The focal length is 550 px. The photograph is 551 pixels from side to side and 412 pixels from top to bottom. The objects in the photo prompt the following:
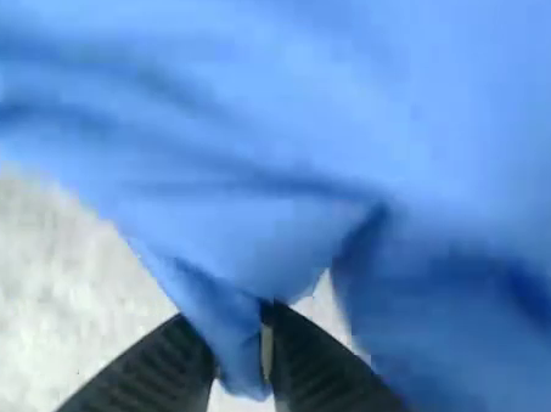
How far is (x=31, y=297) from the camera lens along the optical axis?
0.20 m

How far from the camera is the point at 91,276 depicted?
0.620 ft

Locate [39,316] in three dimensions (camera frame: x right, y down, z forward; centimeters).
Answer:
(-8.6, 4.0, 20.1)

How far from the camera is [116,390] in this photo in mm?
96

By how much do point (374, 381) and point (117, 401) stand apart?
0.05 meters

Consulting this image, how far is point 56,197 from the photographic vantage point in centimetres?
17.3

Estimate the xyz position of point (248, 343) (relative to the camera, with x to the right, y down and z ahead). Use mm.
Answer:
(-6, 30, 120)

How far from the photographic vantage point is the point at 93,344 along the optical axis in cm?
20.6

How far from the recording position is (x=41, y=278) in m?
0.19

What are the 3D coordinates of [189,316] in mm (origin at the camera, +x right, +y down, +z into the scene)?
(-19, 24, 120)

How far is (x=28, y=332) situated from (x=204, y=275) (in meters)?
0.11

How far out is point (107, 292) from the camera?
192mm

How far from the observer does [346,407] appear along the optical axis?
9.4 centimetres

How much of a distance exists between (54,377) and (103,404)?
0.466 feet

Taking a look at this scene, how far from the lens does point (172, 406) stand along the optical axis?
9.5cm
